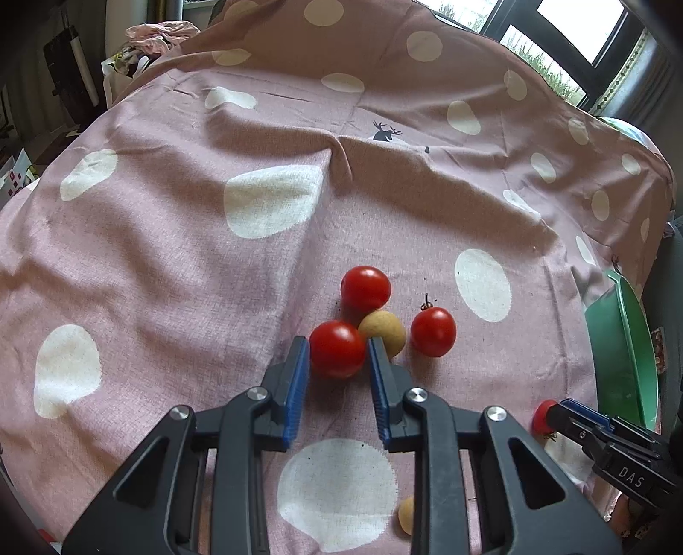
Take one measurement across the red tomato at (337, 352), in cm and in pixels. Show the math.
Real size ≈ 2.8 cm
Edge pixels: (335, 320), (340, 378)
Apparent size = √((340 - 335)² + (378 - 320)²) = 58 px
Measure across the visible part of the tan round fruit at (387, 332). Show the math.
Real size ≈ 2.6 cm
Edge pixels: (366, 315), (404, 346)
Apparent size = √((404 - 366)² + (346 - 315)²) = 49 px
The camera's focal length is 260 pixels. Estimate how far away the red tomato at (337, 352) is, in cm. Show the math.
Depth = focal length × real size / apparent size = 260 × 2.8 / 58 = 12.6 cm
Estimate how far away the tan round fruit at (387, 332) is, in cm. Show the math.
Depth = focal length × real size / apparent size = 260 × 2.6 / 49 = 13.8 cm
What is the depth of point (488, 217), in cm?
22.0
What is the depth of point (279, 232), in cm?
13.7
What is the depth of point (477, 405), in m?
0.146
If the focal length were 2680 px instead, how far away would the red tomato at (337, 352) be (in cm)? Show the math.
Depth = focal length × real size / apparent size = 2680 × 2.8 / 58 = 129.4 cm
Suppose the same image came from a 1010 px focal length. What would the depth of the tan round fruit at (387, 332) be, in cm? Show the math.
Depth = focal length × real size / apparent size = 1010 × 2.6 / 49 = 53.6 cm
